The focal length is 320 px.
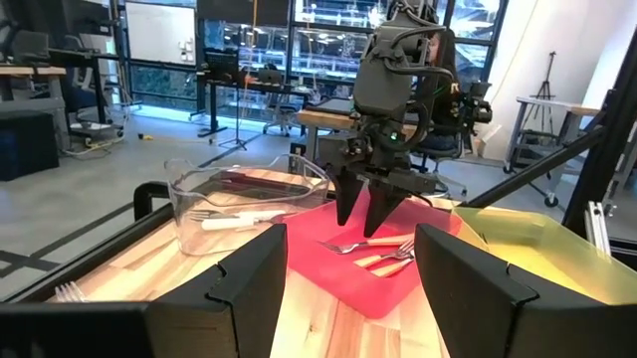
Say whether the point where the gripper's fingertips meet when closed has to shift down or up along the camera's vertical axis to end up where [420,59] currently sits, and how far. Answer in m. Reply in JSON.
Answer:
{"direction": "up", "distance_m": 0.151}

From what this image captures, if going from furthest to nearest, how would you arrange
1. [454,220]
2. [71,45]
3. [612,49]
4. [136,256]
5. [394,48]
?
1. [612,49]
2. [71,45]
3. [454,220]
4. [136,256]
5. [394,48]

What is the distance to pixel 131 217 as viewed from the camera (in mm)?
2144

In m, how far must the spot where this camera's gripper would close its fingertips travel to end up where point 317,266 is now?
0.326

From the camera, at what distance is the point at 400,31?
350 mm

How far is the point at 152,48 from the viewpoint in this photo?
4.408m

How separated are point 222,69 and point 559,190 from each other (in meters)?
3.851

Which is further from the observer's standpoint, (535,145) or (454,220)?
(535,145)

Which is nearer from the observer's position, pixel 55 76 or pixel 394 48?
pixel 394 48

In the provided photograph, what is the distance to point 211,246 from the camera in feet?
1.602

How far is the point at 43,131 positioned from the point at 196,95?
218.9 centimetres

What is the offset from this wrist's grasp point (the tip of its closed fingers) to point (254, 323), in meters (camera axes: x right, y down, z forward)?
(-0.025, 0.012, -0.038)

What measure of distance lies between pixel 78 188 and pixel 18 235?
0.697 meters

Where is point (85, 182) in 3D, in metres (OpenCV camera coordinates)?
(-1.905, 0.003, 2.569)

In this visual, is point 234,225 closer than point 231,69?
Yes

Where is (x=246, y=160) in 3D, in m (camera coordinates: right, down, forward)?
(-0.806, -0.230, 3.446)

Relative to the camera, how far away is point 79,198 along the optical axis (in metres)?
2.310

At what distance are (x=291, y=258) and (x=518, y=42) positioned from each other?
4560 mm

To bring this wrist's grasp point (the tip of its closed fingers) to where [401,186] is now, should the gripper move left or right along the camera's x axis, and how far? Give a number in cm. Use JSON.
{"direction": "right", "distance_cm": 8.0}

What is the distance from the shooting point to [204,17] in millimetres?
4212

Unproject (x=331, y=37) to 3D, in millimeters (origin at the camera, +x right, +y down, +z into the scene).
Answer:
(129, -1855, 4115)

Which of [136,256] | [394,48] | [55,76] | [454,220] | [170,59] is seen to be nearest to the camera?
[394,48]

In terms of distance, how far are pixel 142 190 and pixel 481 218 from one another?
0.621 meters

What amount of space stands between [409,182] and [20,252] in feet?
7.157

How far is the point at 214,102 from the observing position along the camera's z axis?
430.3 centimetres

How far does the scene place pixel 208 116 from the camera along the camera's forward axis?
4.632m

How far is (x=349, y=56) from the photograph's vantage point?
4.157 meters
